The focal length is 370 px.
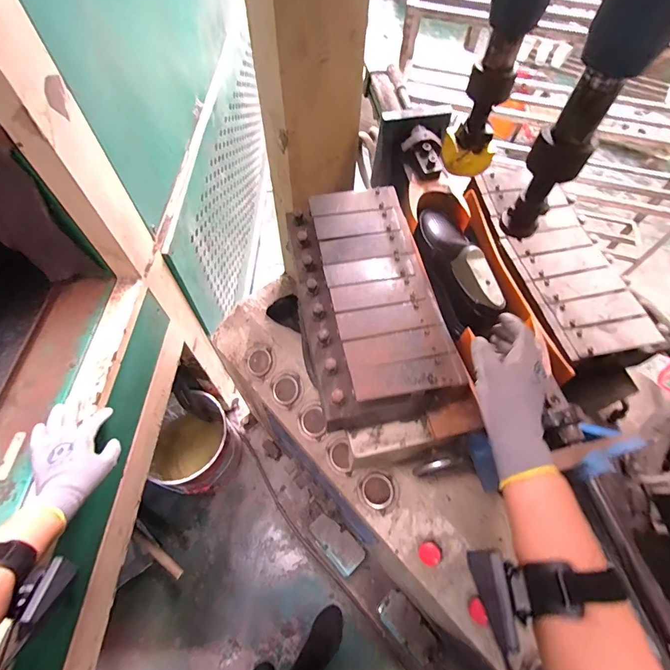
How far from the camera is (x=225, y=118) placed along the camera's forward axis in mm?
1301

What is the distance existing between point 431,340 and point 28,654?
2.320 feet

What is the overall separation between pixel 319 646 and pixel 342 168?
141.4 cm

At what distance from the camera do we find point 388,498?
754mm

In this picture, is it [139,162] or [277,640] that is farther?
[277,640]

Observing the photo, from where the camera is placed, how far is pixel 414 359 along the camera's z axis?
0.535 m

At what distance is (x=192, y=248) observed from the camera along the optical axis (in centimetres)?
100.9

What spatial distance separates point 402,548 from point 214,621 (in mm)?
933

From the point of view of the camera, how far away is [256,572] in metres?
1.320

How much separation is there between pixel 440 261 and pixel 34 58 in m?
0.633

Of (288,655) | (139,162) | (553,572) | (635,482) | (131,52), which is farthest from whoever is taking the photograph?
(288,655)

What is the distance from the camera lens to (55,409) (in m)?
0.605

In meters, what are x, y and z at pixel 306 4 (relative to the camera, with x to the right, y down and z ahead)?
(-0.038, -0.456, 0.507)

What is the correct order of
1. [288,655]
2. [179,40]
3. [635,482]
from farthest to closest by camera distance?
[288,655] → [179,40] → [635,482]

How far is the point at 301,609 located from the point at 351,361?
1168mm

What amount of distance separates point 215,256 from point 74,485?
2.825 feet

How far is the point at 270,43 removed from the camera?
20.36 inches

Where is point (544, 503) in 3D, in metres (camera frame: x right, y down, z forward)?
(0.178, 0.143, 0.309)

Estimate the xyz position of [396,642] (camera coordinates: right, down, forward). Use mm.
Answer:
(196, 974, 1159)

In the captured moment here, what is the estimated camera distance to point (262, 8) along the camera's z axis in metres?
0.490

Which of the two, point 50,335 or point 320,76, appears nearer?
point 320,76

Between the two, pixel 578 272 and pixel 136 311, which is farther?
pixel 136 311

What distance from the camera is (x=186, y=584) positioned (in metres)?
1.307
